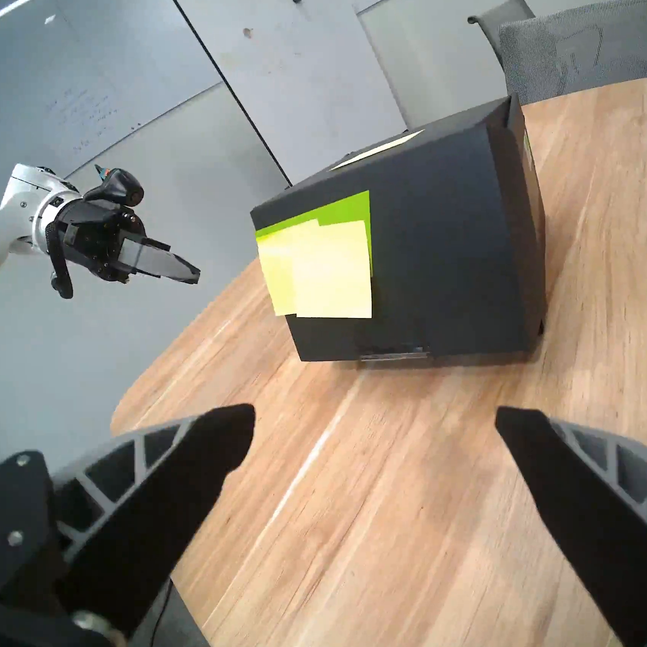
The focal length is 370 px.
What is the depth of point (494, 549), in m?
0.216
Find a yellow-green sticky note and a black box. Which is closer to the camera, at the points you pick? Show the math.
Yellow-green sticky note: at (332, 266), depth ≈ 30.2 cm
Black box: at (457, 208), depth ≈ 24.5 cm
Compare the depths: 24.5 < 30.2
Closer: black box
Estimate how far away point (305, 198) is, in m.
0.298
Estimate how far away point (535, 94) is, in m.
0.856
